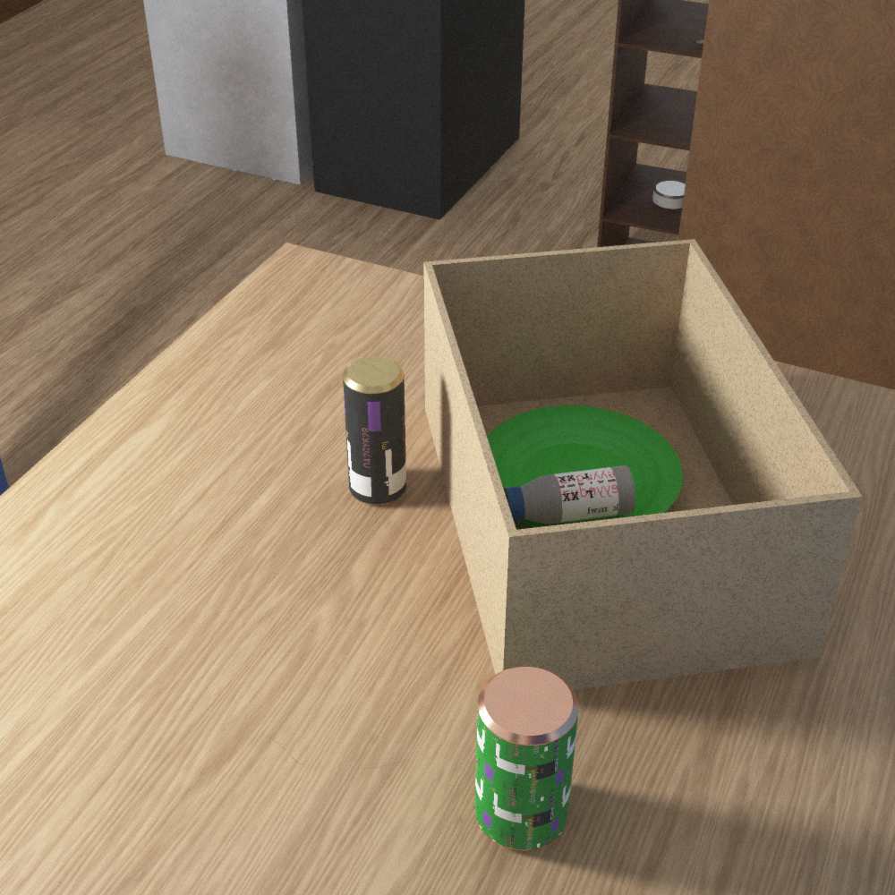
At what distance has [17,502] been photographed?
1.175m

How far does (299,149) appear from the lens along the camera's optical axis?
3438mm

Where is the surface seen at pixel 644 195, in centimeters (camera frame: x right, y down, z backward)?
(46.3, -59.1, -300.8)

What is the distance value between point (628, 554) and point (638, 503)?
9.63 inches

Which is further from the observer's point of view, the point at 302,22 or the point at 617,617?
the point at 302,22

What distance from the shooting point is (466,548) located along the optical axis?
3.605 ft

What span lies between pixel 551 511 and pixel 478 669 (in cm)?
16.2

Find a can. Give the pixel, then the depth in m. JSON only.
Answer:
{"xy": [375, 430], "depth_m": 1.114}

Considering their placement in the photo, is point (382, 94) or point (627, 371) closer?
point (627, 371)

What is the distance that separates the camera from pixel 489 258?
1.188m

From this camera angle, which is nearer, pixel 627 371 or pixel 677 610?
pixel 677 610

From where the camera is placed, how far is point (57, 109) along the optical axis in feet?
12.738

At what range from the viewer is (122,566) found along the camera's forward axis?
1.109m

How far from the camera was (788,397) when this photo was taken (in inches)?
40.14

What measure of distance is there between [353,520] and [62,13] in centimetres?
392.9

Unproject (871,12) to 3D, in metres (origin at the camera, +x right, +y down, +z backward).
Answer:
(0.701, -0.719, -2.124)

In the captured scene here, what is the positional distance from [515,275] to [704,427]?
0.232 meters

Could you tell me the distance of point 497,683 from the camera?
0.848m
